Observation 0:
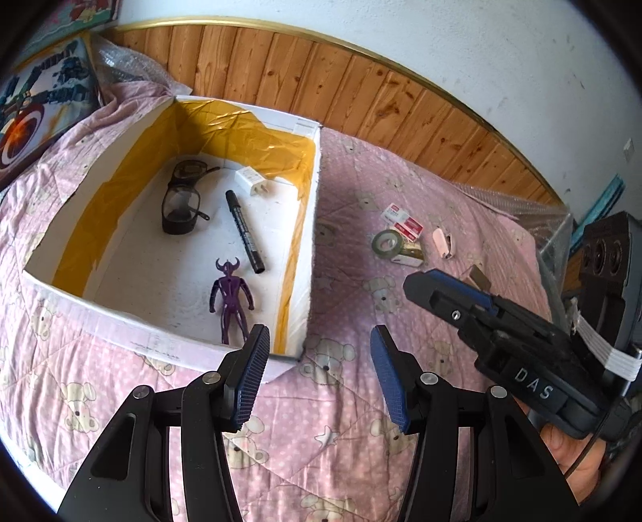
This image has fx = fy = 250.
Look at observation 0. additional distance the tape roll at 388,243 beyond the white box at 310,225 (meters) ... 0.174
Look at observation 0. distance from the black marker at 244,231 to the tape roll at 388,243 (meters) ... 0.206
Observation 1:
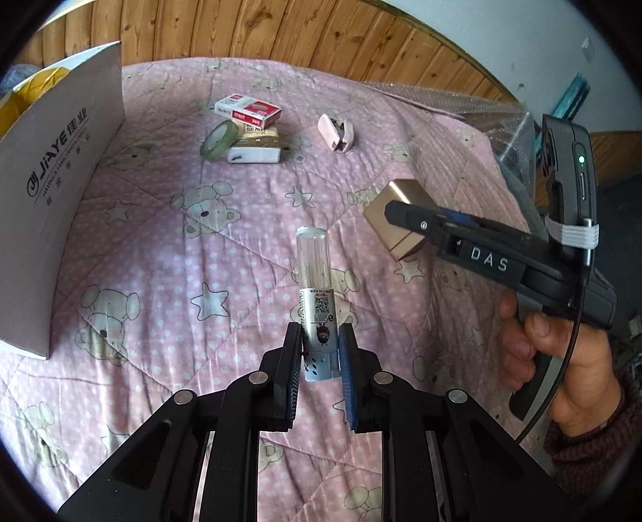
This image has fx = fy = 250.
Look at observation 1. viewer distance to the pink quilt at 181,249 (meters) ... 0.172
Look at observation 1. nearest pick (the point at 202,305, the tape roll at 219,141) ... point at 202,305
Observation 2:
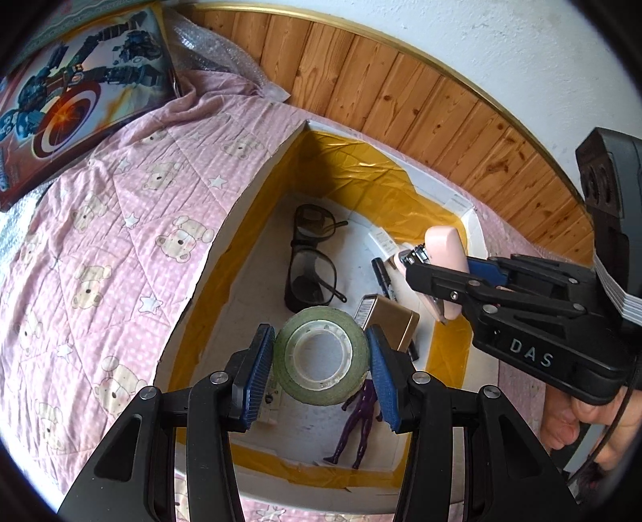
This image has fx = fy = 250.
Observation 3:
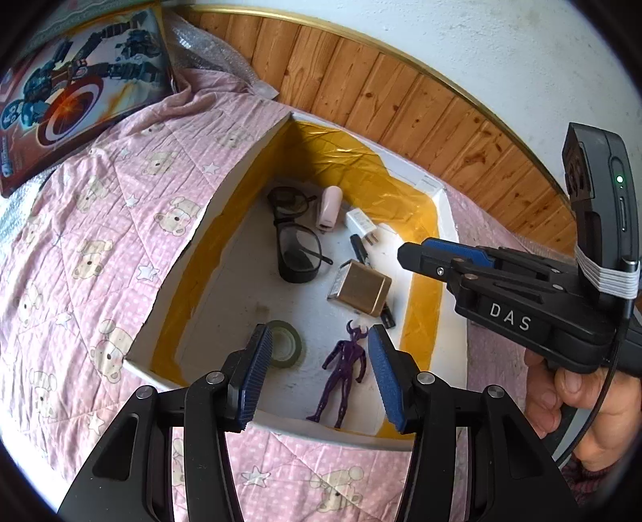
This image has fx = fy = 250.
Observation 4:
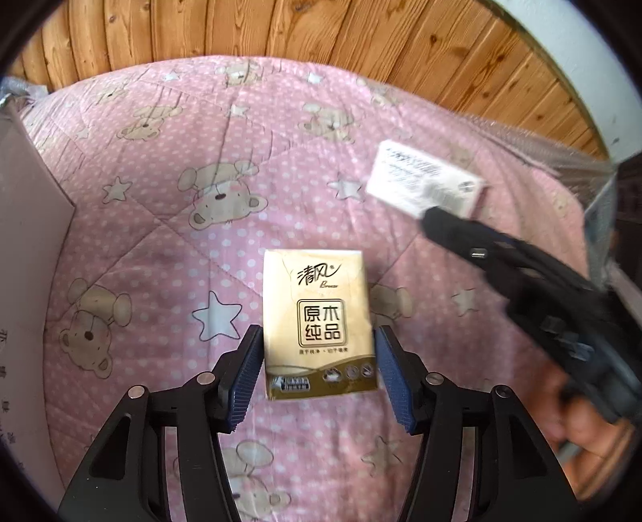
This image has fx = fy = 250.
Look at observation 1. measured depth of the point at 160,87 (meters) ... 0.261
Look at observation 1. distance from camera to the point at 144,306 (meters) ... 0.143
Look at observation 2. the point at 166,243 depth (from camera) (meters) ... 0.247
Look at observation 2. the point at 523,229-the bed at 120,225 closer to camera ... bed at 120,225
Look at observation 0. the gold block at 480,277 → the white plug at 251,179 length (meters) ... 0.407
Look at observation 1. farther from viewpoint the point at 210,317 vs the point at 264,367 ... point at 210,317
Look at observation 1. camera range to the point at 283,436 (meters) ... 0.136
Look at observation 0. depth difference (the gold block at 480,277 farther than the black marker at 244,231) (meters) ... 0.069
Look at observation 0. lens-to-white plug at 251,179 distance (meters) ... 0.338
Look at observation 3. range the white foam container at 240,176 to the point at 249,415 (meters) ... 0.197
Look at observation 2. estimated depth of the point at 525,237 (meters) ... 0.524
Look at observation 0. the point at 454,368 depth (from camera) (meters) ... 0.301
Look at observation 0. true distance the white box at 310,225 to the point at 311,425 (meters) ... 0.192
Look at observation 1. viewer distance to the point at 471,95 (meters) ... 0.487
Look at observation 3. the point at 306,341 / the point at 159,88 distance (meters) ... 0.535
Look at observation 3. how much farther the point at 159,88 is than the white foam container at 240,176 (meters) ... 0.112
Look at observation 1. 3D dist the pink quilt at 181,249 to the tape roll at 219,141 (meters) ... 0.111
